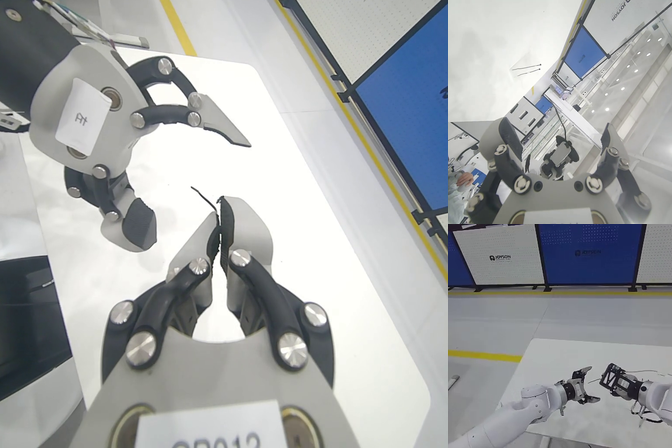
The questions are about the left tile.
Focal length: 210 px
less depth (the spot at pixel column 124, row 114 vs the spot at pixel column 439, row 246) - the spot at pixel column 124, row 114
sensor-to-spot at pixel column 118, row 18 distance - 50.3 inches
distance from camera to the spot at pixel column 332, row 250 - 18.5 inches
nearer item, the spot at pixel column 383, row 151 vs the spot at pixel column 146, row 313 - the spot at pixel column 146, row 313
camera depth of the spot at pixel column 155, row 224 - 7.5 inches
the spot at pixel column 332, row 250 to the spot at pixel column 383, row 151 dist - 85.5 inches
